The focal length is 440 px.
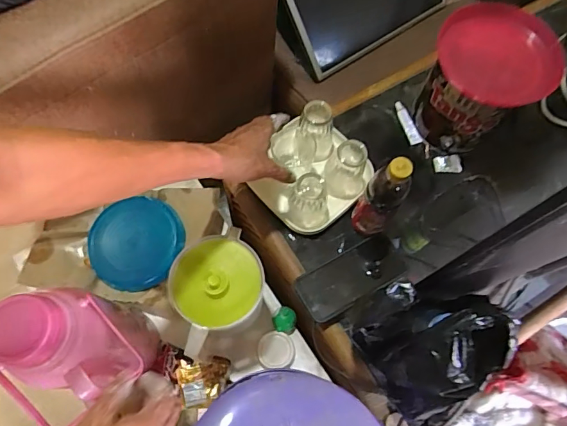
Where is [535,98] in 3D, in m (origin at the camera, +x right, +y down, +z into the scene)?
(0.353, -0.160, 0.618)

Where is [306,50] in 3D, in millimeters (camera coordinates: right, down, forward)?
(54, -378, 1027)

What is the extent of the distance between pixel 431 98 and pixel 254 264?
0.383m

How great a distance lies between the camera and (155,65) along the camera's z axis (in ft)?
2.290

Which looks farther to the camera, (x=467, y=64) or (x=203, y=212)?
(x=203, y=212)

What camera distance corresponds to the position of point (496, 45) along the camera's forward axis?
64.6 cm

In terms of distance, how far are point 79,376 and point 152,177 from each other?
259 millimetres

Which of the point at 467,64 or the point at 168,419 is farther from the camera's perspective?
the point at 467,64

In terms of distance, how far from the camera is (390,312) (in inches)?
17.02

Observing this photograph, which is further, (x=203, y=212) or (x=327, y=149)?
(x=203, y=212)

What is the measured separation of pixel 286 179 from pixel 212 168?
129mm

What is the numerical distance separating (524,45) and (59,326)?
707 millimetres

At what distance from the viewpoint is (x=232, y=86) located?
2.995 ft

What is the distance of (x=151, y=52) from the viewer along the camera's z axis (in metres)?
0.671

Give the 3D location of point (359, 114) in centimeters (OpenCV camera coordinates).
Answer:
(13.8, -17.8, 80.0)

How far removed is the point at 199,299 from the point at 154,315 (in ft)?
0.732

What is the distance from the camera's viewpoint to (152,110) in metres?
0.766

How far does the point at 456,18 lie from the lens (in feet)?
2.191

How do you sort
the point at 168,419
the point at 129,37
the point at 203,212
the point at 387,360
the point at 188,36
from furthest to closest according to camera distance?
1. the point at 203,212
2. the point at 188,36
3. the point at 129,37
4. the point at 387,360
5. the point at 168,419

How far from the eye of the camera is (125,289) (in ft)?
2.616

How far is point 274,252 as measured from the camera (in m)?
0.697

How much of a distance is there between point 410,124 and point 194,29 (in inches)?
15.67

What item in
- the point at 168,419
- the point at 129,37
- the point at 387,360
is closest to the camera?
the point at 168,419
